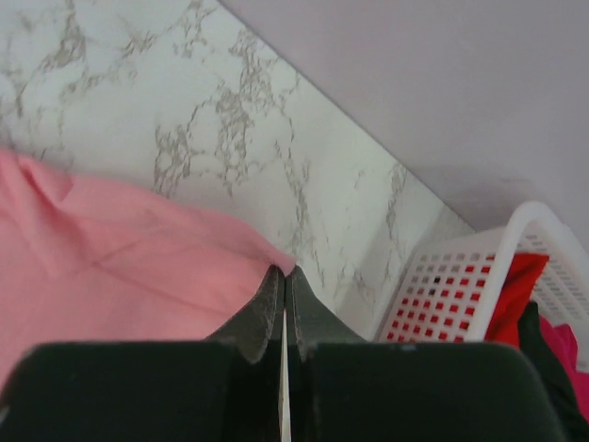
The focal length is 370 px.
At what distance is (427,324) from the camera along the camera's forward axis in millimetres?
268

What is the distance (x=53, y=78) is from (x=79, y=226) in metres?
0.081

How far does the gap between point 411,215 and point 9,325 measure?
0.305 meters

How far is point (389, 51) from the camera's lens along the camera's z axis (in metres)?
0.221

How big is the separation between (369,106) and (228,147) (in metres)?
0.112

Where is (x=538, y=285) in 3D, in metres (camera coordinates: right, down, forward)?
(0.226, 0.059, 0.339)

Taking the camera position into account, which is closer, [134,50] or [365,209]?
[134,50]

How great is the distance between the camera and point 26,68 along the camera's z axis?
0.190 metres

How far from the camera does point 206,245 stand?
226 millimetres

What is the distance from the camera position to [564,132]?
0.219 m

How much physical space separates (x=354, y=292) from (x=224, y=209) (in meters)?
0.133

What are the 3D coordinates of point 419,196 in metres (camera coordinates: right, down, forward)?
(0.118, -0.023, 0.348)

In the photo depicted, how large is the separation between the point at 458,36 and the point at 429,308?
0.183m

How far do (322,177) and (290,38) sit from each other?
10.2cm

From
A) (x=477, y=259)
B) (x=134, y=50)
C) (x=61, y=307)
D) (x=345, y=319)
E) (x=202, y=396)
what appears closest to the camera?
(x=202, y=396)

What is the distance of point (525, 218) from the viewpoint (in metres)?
0.248

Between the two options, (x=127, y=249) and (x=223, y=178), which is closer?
(x=127, y=249)

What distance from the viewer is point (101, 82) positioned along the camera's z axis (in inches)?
8.20

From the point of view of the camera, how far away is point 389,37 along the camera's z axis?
21.2 centimetres

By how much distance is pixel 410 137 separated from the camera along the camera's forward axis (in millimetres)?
294

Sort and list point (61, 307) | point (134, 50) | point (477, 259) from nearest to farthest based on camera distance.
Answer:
point (61, 307) → point (134, 50) → point (477, 259)

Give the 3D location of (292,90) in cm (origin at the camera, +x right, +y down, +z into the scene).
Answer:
(-0.1, -9.7, 27.4)

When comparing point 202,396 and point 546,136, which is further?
point 546,136
